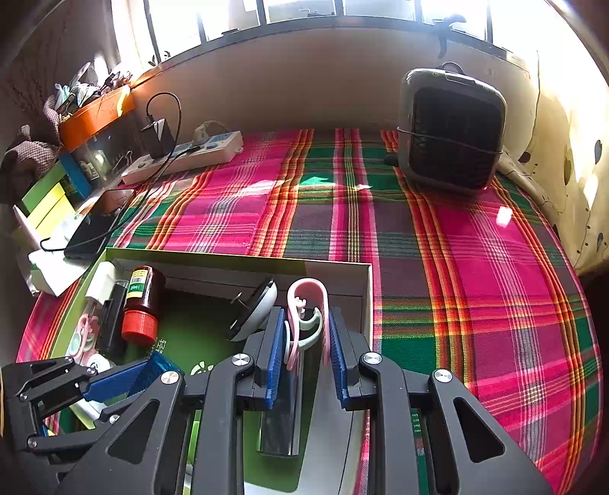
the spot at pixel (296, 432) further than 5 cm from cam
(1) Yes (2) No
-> (1)
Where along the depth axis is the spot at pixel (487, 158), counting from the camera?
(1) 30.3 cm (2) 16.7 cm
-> (2)
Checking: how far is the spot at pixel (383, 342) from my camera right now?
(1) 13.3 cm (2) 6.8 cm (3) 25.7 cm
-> (1)
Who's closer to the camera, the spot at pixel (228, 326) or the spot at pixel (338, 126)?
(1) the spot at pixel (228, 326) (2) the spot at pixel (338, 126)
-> (1)
